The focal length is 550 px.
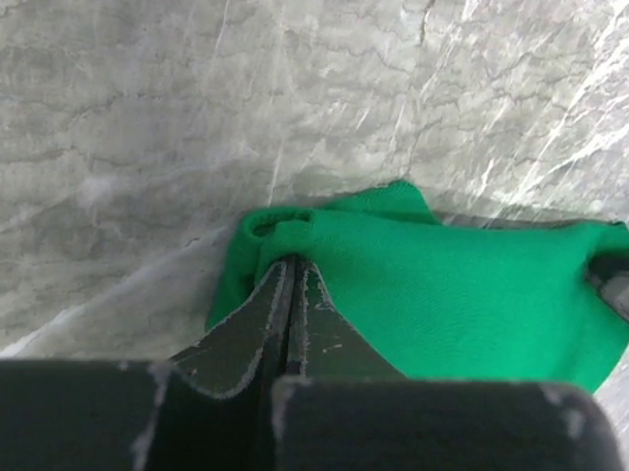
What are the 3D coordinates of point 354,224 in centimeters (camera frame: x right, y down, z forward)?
(1.2, -0.3, 16.2)

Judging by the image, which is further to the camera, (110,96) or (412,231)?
(412,231)

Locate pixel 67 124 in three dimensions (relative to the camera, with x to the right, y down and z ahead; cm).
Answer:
(-5.1, -2.3, 11.2)

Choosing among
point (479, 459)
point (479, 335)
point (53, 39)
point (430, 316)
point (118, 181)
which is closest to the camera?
point (479, 459)

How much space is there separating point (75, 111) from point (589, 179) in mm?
215

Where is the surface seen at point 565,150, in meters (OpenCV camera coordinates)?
(0.102, -0.035, 0.218)

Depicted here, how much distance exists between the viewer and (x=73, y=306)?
0.132 metres

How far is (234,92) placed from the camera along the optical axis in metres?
0.128

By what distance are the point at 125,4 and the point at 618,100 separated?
20.2 cm

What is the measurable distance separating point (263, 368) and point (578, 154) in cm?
19.5

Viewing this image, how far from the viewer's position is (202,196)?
0.450 feet

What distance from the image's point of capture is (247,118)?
13.3 cm

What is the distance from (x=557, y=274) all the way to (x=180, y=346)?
0.549 feet

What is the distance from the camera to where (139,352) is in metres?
0.150

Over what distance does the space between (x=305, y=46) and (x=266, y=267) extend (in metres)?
0.059

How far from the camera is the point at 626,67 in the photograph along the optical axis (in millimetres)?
215

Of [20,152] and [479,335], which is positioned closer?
[20,152]

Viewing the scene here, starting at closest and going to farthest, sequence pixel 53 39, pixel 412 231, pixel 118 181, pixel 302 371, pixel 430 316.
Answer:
pixel 302 371 < pixel 53 39 < pixel 118 181 < pixel 412 231 < pixel 430 316

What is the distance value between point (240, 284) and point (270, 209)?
23mm

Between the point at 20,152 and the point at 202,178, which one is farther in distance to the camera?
the point at 202,178

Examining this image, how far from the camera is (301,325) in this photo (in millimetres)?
99

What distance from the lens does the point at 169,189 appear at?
0.131 metres

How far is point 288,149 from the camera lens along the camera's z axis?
0.145 meters
